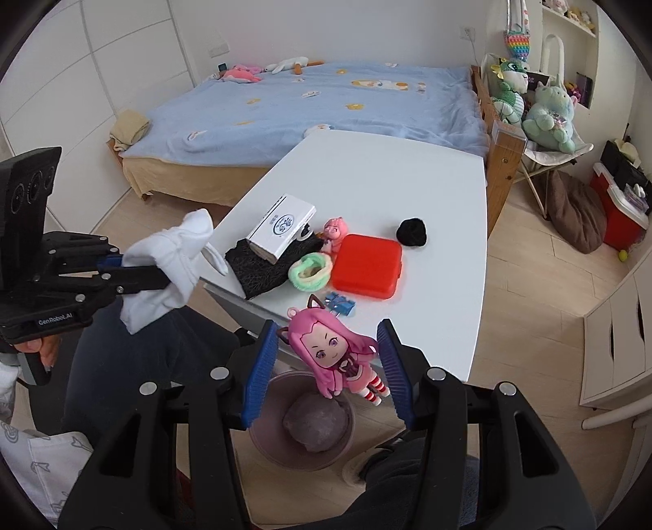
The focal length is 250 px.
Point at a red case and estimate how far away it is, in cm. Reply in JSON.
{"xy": [366, 267], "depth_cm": 23.2}
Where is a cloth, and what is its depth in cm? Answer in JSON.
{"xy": [171, 261], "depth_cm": 13.3}
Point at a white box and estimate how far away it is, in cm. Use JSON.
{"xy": [281, 228], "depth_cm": 23.4}
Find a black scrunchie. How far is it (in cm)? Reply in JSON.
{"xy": [412, 231], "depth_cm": 25.8}
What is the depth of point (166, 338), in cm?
29.8
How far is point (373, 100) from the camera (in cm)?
78.0
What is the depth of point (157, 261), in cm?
12.8
